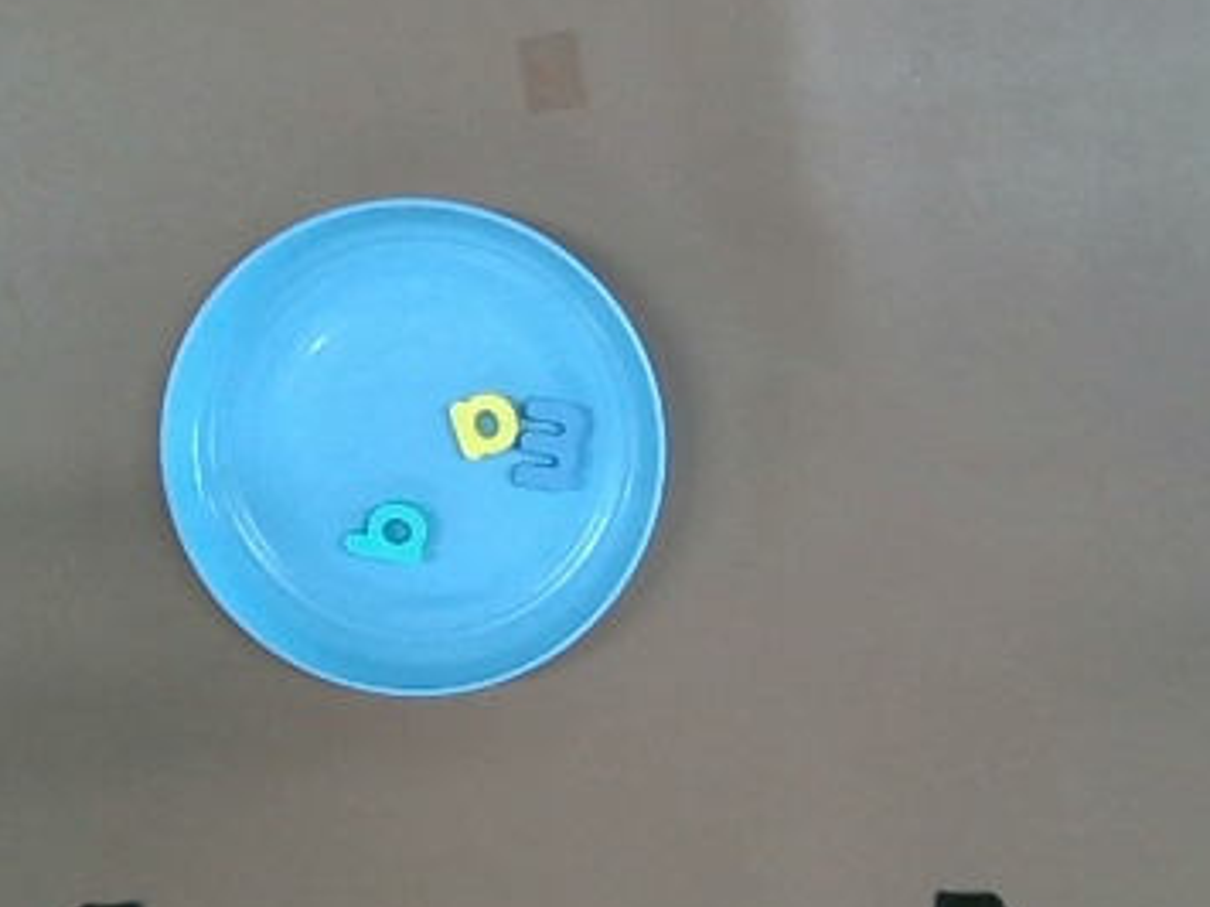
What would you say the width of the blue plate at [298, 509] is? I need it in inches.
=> 7.9 inches.
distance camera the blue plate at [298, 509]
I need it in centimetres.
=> 54.2 centimetres.
